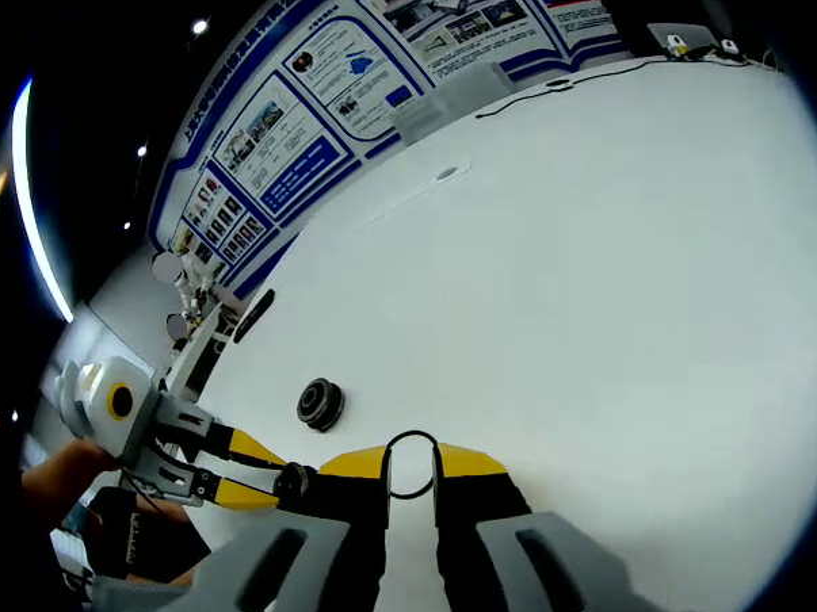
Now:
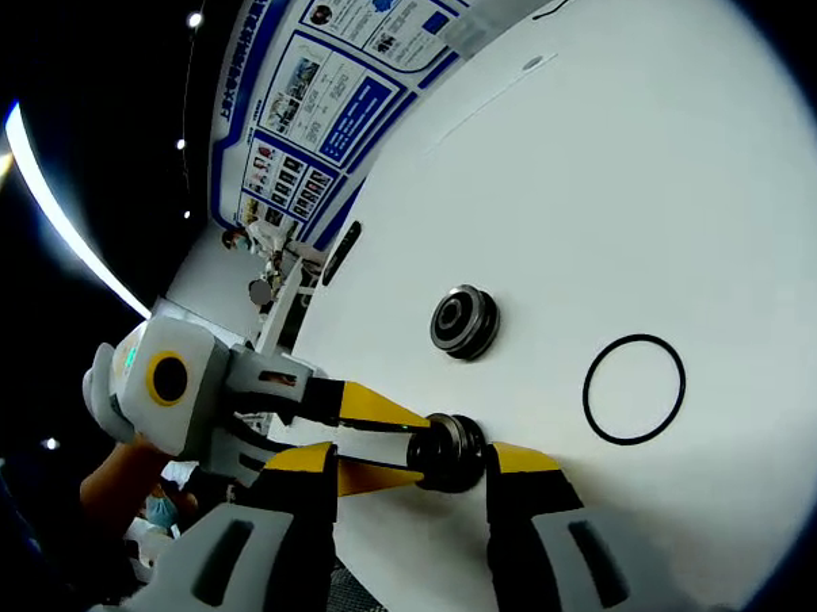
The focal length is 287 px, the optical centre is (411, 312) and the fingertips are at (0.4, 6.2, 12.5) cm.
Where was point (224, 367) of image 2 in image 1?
[155, 403]
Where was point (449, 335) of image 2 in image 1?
[306, 411]
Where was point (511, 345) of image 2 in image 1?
[347, 426]
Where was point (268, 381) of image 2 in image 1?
[184, 420]
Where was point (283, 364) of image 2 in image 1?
[195, 410]
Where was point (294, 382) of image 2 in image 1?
[201, 423]
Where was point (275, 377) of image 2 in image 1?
[189, 418]
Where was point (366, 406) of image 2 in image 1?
[243, 447]
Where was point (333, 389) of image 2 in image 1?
[227, 432]
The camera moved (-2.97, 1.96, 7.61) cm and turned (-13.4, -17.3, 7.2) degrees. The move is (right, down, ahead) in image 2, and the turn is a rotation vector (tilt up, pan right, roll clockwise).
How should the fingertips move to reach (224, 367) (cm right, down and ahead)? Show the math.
Same point in image 1: (155, 403)
Lens distortion: too large to triangulate
Depth by eye ≈ 14.8 cm
Right of the camera ≈ -11.6 cm
Down from the camera ≈ 3.4 cm
From the fingertips = (right, down, depth) − fingertips = (-11.6, 3.4, 14.8) − (0.4, 6.2, 12.5) = (-12.0, -2.8, 2.3) cm
Between the fingers? no
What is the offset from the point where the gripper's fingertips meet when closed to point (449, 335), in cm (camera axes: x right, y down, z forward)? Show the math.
Same point in image 1: (306, 411)
Lens distortion: too large to triangulate
Depth by eye ≈ 16.0 cm
Right of the camera = (x − centre x) × depth / focal length = (449 − 411) × 16.0 / 287 = 2.1 cm
Down from the camera = (y − centre y) × depth / focal length = (335 − 312) × 16.0 / 287 = 1.3 cm
From the fingertips = (right, down, depth) − fingertips = (2.1, 1.3, 16.0) − (0.4, 6.2, 12.5) = (1.7, -4.9, 3.5) cm
Between the fingers? no
